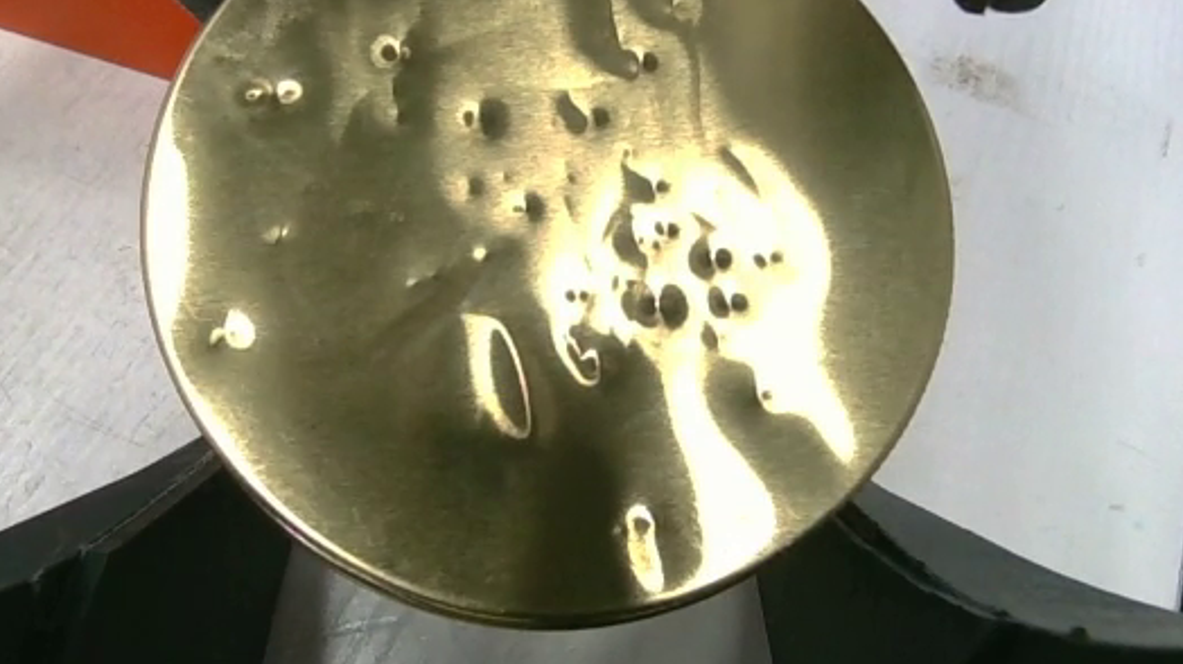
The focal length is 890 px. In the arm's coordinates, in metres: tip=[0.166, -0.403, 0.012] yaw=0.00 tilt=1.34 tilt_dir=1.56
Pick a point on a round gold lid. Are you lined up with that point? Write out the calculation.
Round gold lid: pixel (547, 206)
Going straight down, the gripper lands at: (521, 433)
Offset right in the picture ≈ 0.003 m
Offset up in the picture ≈ -0.001 m
Picture right, in the arm's axes = (cos(yaw), sin(yaw)) = (cos(0.00), sin(0.00)) = (1.000, 0.000)
Picture up, in the arm's axes = (-sin(yaw), cos(yaw)) = (0.000, 1.000)
Move = offset right × picture right + offset up × picture up = 0.003 × (1.000, 0.000) + (-0.001) × (0.000, 1.000) = (0.003, -0.001) m
Target = tip + move = (0.166, -0.403) + (0.003, -0.001) = (0.169, -0.404) m
Length of the move = √(0.003² + (-0.001)²) = 0.003 m
Lined up (within 0.02 m)? 0.003 < 0.02, so yes
